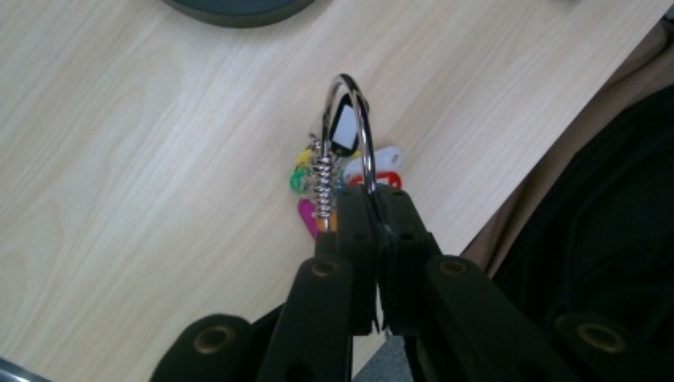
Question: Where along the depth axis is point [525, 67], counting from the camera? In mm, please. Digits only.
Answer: 250

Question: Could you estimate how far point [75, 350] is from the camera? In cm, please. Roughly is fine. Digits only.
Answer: 24

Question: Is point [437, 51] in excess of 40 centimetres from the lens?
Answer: No.

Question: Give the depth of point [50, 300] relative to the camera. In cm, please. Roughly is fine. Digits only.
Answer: 23

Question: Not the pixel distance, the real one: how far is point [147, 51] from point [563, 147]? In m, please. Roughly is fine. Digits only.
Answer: 0.35

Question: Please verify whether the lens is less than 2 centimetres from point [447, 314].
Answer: No.

